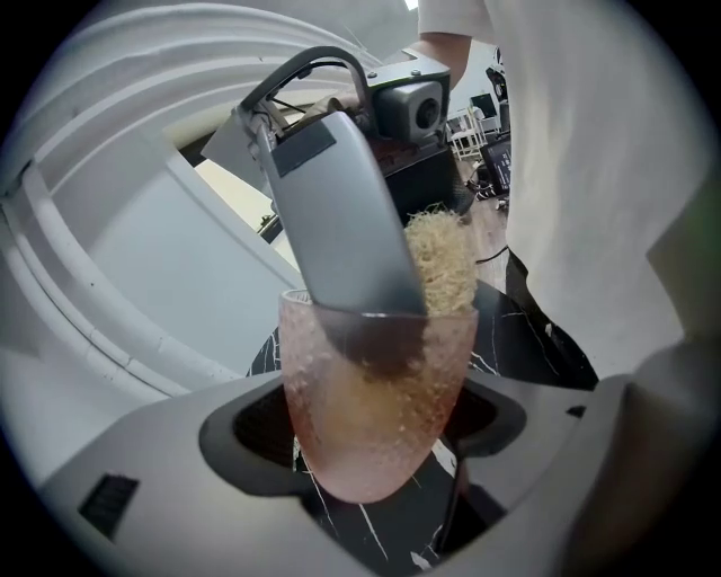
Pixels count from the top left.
range to the pink cup seen at (x=377, y=384): 62 mm
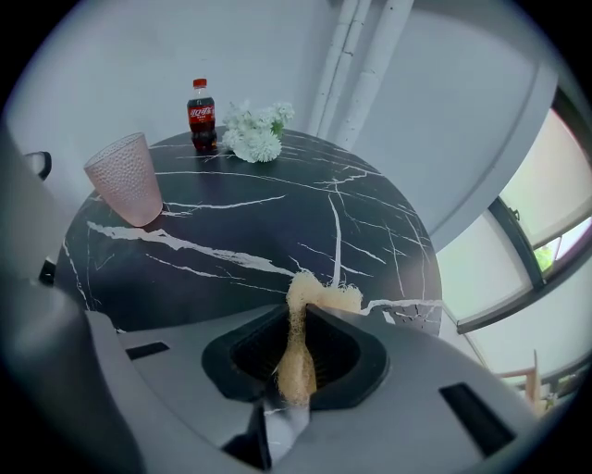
range to the spot at pixel (x=252, y=307): 108 mm
